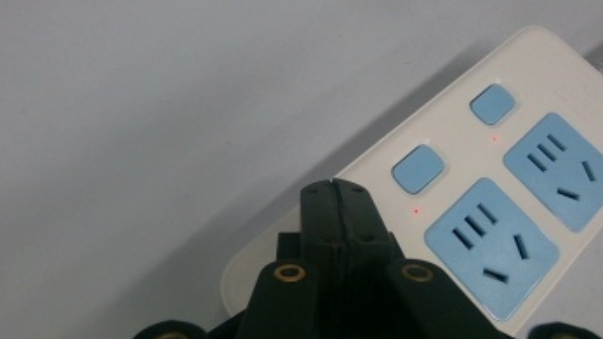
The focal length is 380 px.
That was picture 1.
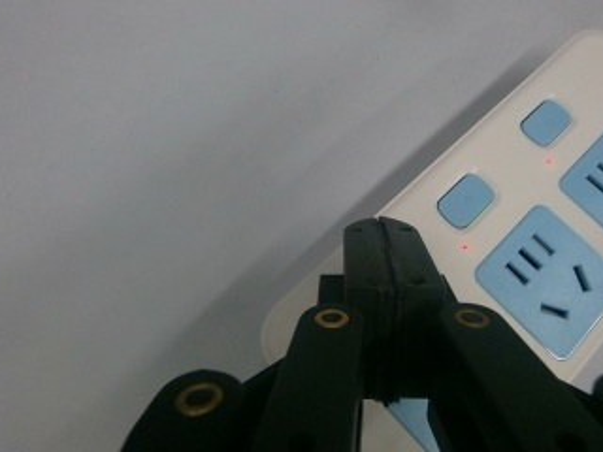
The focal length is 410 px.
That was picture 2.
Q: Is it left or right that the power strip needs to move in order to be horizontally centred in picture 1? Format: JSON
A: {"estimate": "left"}
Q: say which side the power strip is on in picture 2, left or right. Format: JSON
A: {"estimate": "right"}
